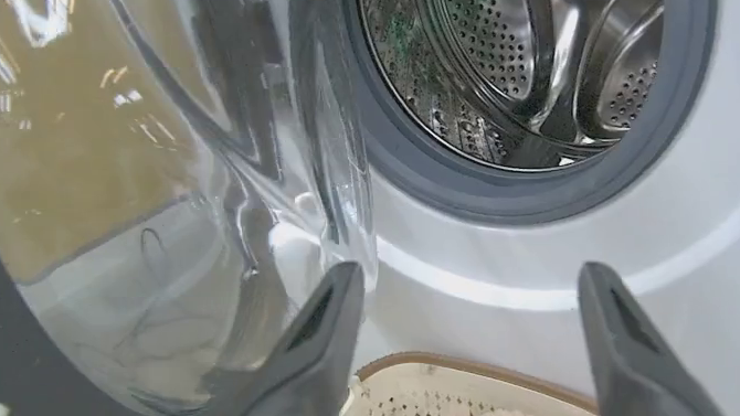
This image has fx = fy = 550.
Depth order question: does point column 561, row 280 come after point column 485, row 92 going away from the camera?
nope
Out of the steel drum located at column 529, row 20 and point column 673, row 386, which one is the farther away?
steel drum located at column 529, row 20
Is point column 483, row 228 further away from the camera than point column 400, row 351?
nope
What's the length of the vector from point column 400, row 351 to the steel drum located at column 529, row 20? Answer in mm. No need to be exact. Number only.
488
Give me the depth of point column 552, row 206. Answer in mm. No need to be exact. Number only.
441
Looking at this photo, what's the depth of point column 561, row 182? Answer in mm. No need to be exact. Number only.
442
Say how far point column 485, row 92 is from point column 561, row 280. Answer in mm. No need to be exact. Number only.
444
